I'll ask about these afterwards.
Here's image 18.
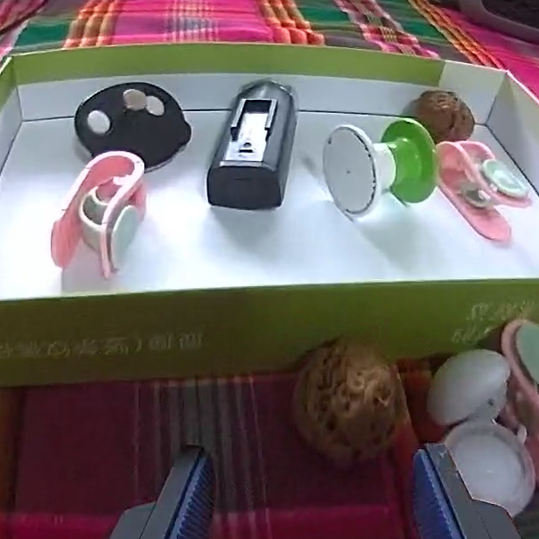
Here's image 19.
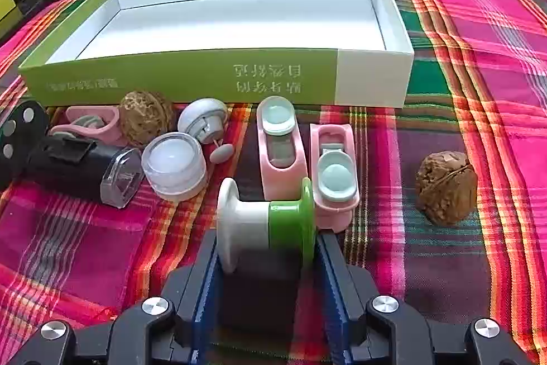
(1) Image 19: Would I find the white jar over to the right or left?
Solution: Left.
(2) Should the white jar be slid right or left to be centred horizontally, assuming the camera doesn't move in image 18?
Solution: Left.
